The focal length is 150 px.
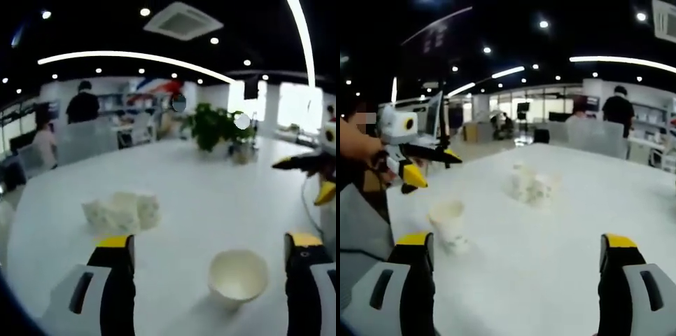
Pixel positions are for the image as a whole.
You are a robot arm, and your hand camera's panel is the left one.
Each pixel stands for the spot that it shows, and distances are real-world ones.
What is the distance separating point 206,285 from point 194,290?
0.078 feet

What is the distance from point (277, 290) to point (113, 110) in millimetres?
5380

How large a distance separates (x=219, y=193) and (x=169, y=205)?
6.55 inches

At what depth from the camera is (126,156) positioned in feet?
2.973

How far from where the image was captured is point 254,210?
0.350 meters

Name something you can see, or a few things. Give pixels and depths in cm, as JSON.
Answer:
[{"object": "single white paper cup", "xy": [238, 277], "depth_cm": 11.2}, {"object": "potted plant", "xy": [213, 126], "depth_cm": 63.9}, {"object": "white counter", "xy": [197, 190], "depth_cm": 48.8}]

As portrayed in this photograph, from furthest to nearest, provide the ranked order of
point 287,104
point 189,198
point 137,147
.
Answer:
point 287,104 > point 137,147 > point 189,198

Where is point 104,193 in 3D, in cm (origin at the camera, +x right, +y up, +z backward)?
(-23.0, -8.6, -49.5)

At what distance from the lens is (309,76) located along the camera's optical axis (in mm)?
1958

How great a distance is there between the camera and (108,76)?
415.5 centimetres

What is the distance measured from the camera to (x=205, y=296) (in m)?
0.163

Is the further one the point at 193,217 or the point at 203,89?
the point at 203,89

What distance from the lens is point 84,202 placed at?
293 mm

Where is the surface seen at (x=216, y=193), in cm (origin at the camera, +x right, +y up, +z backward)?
(15.4, -8.2, -45.6)

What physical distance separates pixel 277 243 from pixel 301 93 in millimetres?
5782

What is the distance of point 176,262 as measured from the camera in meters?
0.237

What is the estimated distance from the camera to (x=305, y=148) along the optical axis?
3.565ft

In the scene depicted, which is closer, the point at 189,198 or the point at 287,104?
the point at 189,198
